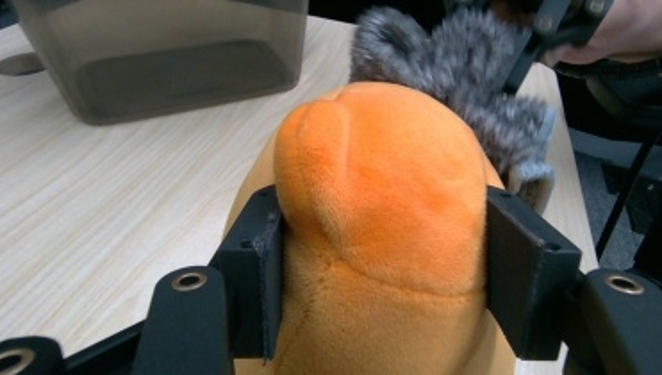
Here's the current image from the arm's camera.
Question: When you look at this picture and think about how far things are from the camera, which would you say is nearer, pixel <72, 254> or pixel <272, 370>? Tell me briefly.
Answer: Pretty sure it's pixel <272, 370>.

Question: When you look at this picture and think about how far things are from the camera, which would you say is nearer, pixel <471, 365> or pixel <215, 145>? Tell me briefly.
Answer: Pretty sure it's pixel <471, 365>.

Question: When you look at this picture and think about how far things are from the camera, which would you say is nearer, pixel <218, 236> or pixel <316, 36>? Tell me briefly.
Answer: Pretty sure it's pixel <218, 236>.

